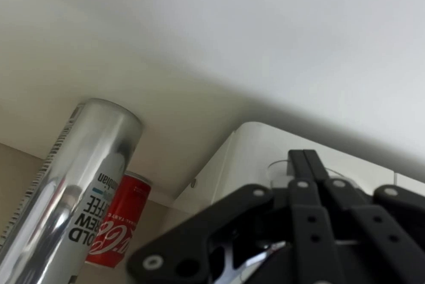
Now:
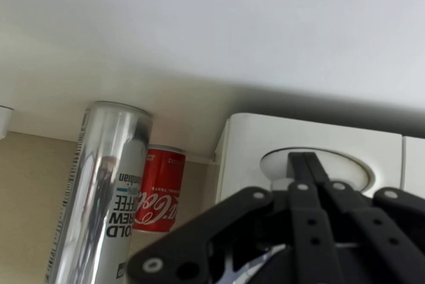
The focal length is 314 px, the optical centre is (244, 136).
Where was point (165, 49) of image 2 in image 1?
[203, 42]
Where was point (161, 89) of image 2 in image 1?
[172, 92]
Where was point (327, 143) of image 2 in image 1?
hidden
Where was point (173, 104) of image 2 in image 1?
[173, 113]
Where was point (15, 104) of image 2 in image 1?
out of view
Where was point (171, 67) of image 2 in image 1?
[198, 64]
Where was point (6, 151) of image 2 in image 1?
out of view
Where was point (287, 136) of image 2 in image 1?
hidden
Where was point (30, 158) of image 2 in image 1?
out of view
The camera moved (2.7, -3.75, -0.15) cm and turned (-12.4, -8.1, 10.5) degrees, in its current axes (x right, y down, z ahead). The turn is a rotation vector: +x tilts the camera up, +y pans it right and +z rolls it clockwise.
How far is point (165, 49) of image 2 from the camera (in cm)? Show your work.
Match in image 1: (203, 42)
Lens distortion: small
Corrected for the turn = (203, 42) rotated by (12.4, 8.1, -10.5) degrees = (222, -30)
Disparity in y = -30 - 49 = -79 px
Pixels from centre = -30 - 136 = -166 px
Depth = (focal length * move down - pixels from centre * move ahead) / disparity = (314 * (-3.75) - (-166) * (-0.15)) / (-79) = (-1177.5 - 24.9) / (-79) = -1202.4 / (-79) = 15.2 cm
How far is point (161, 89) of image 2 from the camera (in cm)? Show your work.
Match in image 1: (172, 92)
Lens distortion: small
Corrected for the turn = (172, 92) rotated by (12.4, 8.1, -10.5) degrees = (202, 32)
Disparity in y = 32 - 89 = -57 px
Pixels from centre = 32 - 136 = -104 px
Depth = (focal length * move down - pixels from centre * move ahead) / disparity = (314 * (-3.75) - (-104) * (-0.15)) / (-57) = (-1177.5 - 15.6) / (-57) = -1193.1 / (-57) = 20.9 cm
